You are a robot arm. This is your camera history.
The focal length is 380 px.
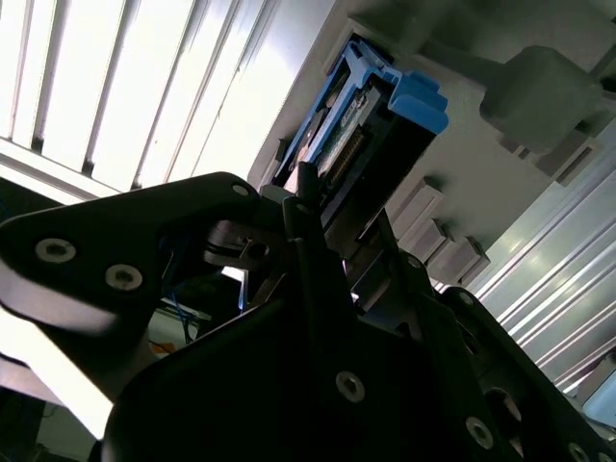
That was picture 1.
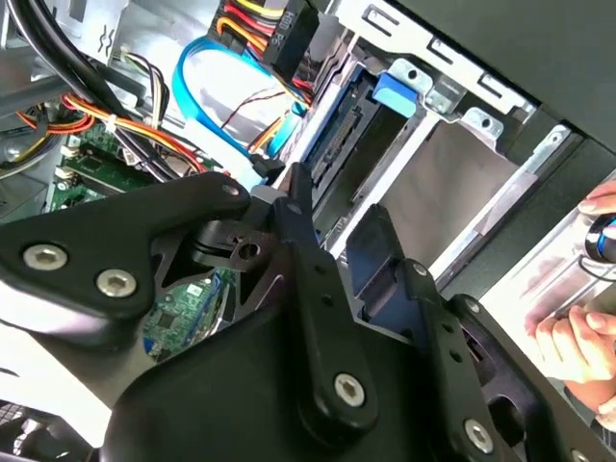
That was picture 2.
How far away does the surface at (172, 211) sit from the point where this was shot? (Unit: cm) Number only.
8.9

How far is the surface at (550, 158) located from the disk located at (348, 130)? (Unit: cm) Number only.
7.7

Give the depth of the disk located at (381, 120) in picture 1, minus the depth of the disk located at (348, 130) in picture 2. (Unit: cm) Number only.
-3.3

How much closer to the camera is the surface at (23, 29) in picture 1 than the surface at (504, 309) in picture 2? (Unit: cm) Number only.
15.2

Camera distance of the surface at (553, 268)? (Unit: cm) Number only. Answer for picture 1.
33.8

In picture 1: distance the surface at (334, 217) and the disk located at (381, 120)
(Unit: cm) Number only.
3.6

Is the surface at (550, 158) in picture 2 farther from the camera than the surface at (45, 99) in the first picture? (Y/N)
N.

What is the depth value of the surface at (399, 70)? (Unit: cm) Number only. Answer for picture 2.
13.7

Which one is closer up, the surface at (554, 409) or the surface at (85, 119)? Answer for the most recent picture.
surface at (554, 409)

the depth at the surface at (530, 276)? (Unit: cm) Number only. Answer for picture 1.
34.4

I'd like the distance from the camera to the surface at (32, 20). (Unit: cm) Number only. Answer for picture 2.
16.1

